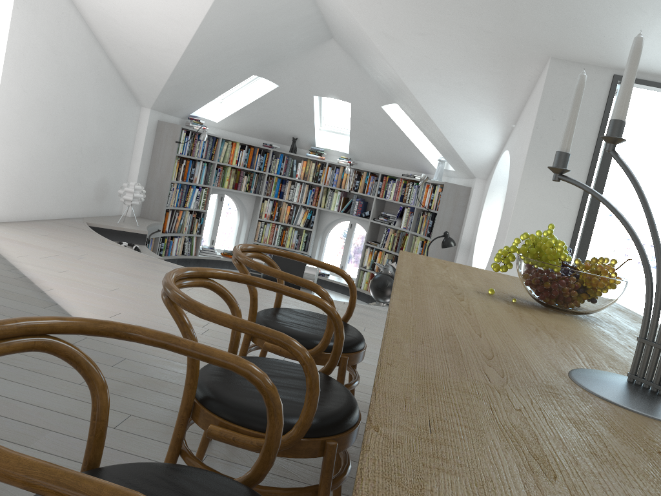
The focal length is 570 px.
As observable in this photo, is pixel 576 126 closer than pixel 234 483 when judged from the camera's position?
No

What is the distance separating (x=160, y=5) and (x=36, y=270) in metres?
2.85

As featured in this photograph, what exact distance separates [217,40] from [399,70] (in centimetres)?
204

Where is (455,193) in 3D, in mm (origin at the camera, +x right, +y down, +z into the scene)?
(1612, -482, 7385)

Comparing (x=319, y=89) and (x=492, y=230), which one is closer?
(x=492, y=230)

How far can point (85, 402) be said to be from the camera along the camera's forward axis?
226 centimetres

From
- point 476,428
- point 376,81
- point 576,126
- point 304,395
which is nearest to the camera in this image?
point 476,428

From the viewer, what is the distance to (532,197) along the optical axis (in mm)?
4837

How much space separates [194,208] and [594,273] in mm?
7343

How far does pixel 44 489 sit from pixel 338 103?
2245cm

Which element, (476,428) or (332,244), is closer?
(476,428)

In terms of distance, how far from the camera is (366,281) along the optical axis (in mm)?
9079

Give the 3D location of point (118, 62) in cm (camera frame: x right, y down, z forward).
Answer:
(-247, -196, 667)

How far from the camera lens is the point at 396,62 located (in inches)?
211

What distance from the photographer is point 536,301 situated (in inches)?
80.2

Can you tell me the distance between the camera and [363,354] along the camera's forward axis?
2224 millimetres

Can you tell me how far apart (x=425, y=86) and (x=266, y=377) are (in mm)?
4910

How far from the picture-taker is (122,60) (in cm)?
660

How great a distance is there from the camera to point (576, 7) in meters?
4.20

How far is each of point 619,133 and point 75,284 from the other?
3642 millimetres

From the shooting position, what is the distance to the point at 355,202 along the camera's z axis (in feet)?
30.4

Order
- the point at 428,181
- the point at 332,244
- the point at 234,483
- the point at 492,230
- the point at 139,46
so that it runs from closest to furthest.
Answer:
the point at 234,483
the point at 139,46
the point at 492,230
the point at 428,181
the point at 332,244

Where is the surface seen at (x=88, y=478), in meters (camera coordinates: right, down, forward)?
(-0.25, 0.26, 0.60)
